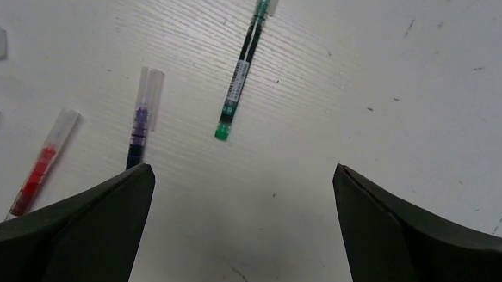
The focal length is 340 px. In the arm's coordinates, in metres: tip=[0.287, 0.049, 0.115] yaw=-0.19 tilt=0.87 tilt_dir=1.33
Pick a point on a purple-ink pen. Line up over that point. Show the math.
Purple-ink pen: pixel (143, 117)
Going straight down, the gripper lands at: (240, 154)
Offset right in the image ≈ -0.070 m
Offset up in the image ≈ 0.027 m
Image right, in the arm's axes = (cos(yaw), sin(yaw)) = (cos(-0.19), sin(-0.19)) = (0.982, -0.189)
Image up, in the arm's axes = (-sin(yaw), cos(yaw)) = (0.189, 0.982)
Move = offset right × image right + offset up × image up = -0.070 × (0.982, -0.189) + 0.027 × (0.189, 0.982) = (-0.064, 0.040) m
Target = tip + move = (0.287, 0.049) + (-0.064, 0.040) = (0.223, 0.089) m
Distance to move = √((-0.064)² + 0.040²) = 0.075 m
Lined up before the move (within 0.02 m)? 0.075 ≥ 0.02, so no
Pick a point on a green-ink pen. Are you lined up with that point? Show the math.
Green-ink pen: pixel (247, 61)
Going straight down, the gripper lands at: (240, 154)
Offset right in the image ≈ 0.004 m
Offset up in the image ≈ 0.068 m
Image right, in the arm's axes = (cos(yaw), sin(yaw)) = (cos(-0.19), sin(-0.19)) = (0.982, -0.189)
Image up, in the arm's axes = (-sin(yaw), cos(yaw)) = (0.189, 0.982)
Move = offset right × image right + offset up × image up = 0.004 × (0.982, -0.189) + 0.068 × (0.189, 0.982) = (0.017, 0.066) m
Target = tip + move = (0.287, 0.049) + (0.017, 0.066) = (0.304, 0.115) m
Distance to move = √(0.017² + 0.066²) = 0.068 m
Lined up (within 0.02 m)? 0.068 ≥ 0.02, so no
